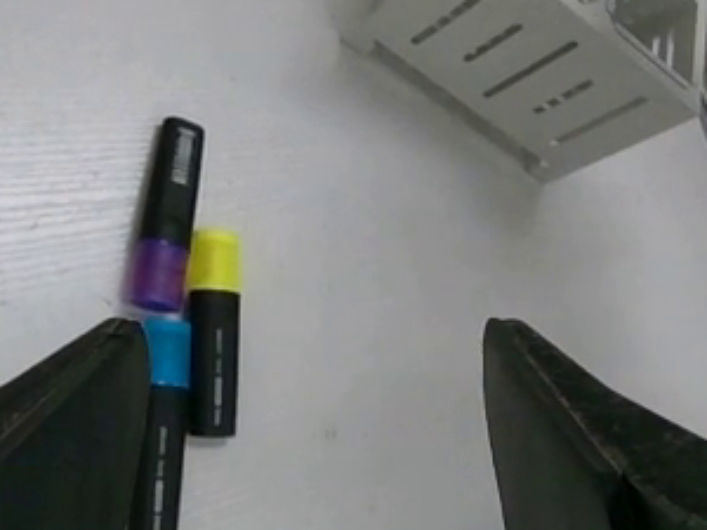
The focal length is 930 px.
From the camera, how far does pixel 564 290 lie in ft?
2.109

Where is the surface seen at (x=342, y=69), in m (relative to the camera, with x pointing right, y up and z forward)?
(-0.007, 0.123, 0.577)

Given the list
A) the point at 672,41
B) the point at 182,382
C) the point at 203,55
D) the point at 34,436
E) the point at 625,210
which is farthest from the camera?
the point at 625,210

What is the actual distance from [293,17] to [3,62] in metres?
0.186

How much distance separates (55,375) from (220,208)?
0.389 meters

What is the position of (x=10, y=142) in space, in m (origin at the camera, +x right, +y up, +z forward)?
(-0.165, 0.059, 0.440)

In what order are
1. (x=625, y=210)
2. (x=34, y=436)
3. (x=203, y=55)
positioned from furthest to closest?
(x=625, y=210)
(x=203, y=55)
(x=34, y=436)

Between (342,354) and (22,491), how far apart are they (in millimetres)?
429

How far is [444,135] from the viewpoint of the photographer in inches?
24.17

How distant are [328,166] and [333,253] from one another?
0.054m

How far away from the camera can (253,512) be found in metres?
0.465

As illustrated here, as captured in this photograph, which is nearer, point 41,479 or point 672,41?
point 41,479

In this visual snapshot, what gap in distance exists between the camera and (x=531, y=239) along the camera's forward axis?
0.637 m

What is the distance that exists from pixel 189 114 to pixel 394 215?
14.3cm

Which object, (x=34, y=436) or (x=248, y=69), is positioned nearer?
(x=34, y=436)

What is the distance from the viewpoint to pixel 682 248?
0.738 meters

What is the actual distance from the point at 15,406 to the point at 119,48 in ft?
1.364

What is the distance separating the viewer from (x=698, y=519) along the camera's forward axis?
0.221ft

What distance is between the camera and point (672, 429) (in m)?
0.097

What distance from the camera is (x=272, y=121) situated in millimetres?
535

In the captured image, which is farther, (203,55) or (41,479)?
(203,55)

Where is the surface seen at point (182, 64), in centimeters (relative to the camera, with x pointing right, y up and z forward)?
(-9.5, 11.2, 50.8)

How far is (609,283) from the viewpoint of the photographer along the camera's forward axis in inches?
26.57
